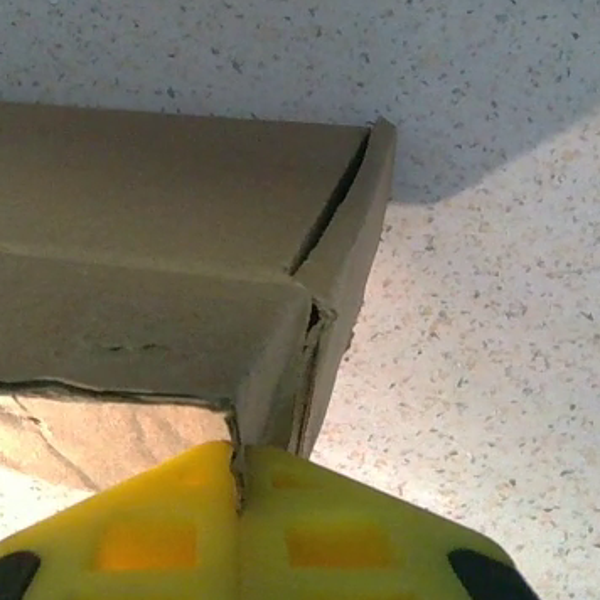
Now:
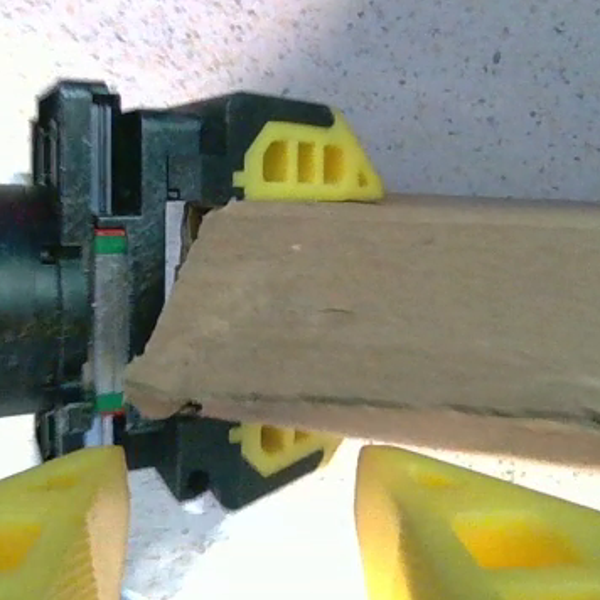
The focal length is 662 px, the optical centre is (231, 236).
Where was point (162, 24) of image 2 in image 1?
out of view
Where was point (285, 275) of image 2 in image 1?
out of view
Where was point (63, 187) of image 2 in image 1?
out of view
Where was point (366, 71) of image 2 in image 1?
out of view
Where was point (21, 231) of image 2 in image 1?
out of view
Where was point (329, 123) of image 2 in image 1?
moved
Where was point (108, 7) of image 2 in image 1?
out of view
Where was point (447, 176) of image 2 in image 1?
out of view
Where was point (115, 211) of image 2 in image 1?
out of view
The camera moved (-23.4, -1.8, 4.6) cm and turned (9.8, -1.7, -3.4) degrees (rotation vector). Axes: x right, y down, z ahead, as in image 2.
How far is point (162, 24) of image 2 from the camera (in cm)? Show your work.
Same point in image 1: out of view, so can't triangulate
Depth by eye ≈ 33.8 cm
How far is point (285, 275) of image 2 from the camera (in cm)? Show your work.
Same point in image 1: out of view, so can't triangulate
Depth by eye ≈ 12.5 cm
